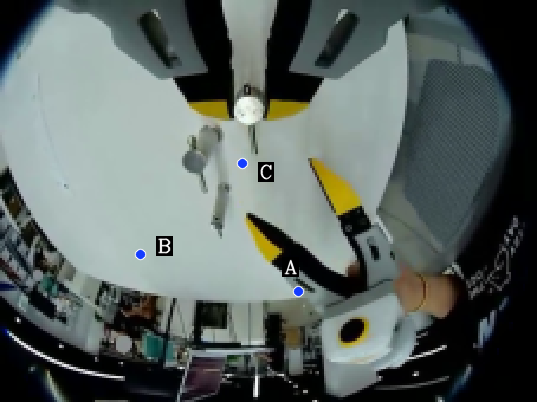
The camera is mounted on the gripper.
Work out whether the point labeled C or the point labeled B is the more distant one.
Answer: The point labeled B
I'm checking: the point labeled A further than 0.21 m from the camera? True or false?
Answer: False
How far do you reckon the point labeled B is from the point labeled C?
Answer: 0.324 m
